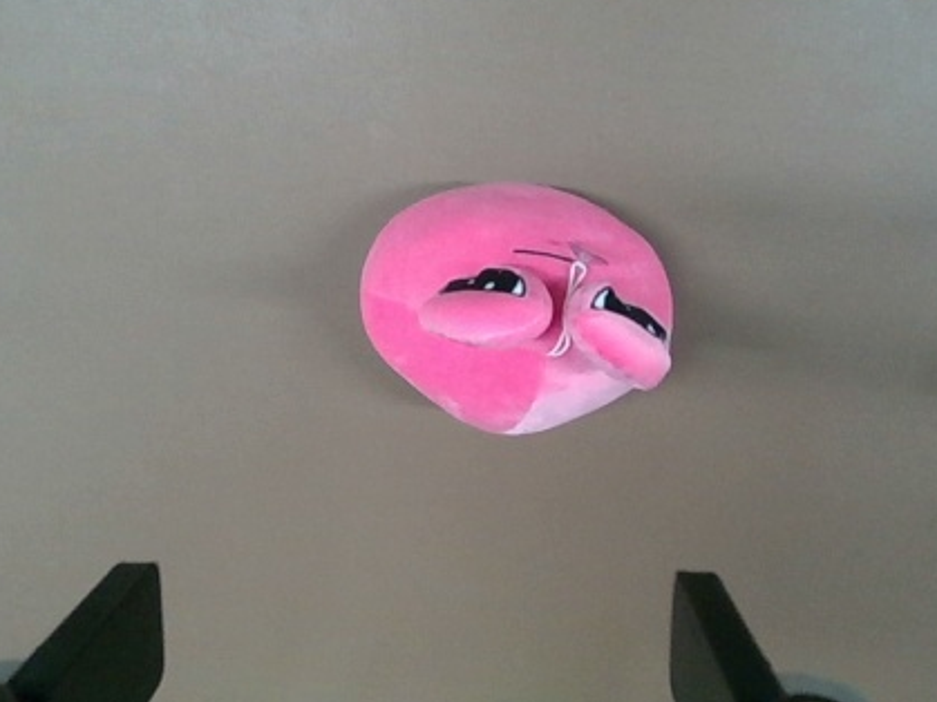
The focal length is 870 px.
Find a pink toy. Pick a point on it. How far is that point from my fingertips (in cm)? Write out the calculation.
Where the fingertips would meet: at (417, 625), depth ≈ 16.4 cm
Pink toy: at (517, 300), depth ≈ 40.4 cm
Ahead = object depth - fingertip depth = 40.4 - 16.4 = 24.0 cm
Right of the fingertips ≈ 3.2 cm
Down from the fingertips ≈ -6.1 cm
Straight-line distance = √(ahead² + right² + down²) = √(24.0² + 3.2² + (-6.1)²) = 25.0 cm
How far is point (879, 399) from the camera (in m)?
0.60
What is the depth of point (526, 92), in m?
0.56
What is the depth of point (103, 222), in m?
0.59
